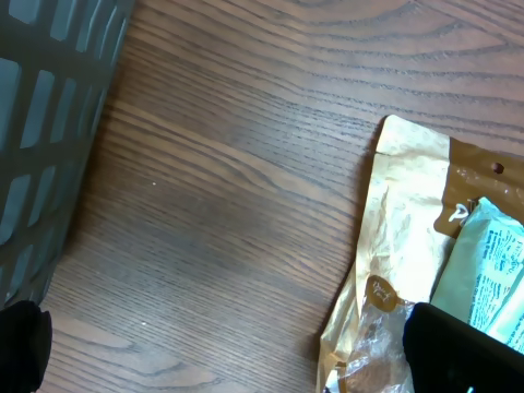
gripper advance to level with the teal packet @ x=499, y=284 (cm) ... 8
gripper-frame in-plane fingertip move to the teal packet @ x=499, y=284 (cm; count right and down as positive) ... [+16, +6]
